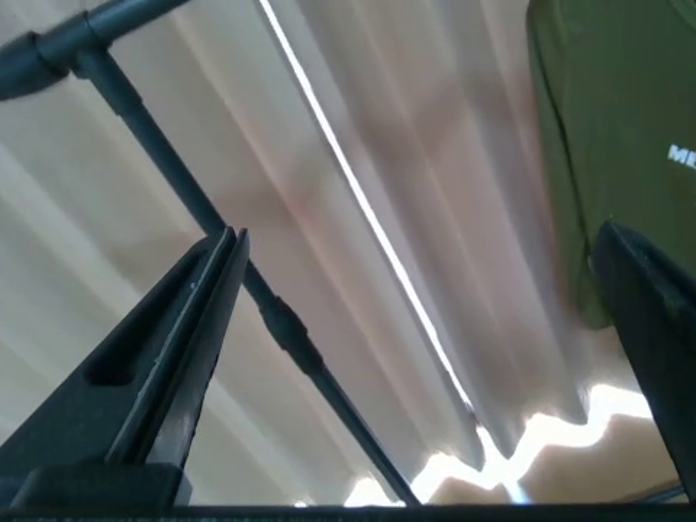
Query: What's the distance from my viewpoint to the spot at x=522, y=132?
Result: Roughly 27.8 in.
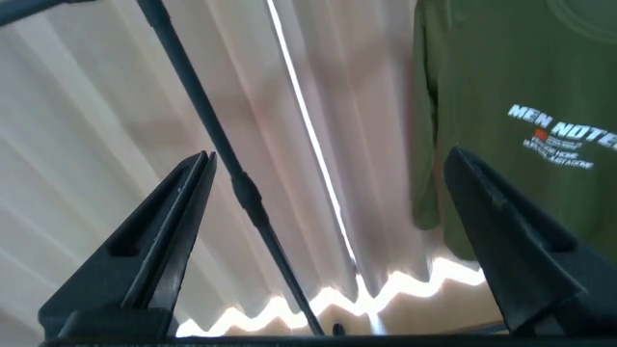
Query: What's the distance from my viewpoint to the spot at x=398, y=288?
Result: Roughly 43.9 in.
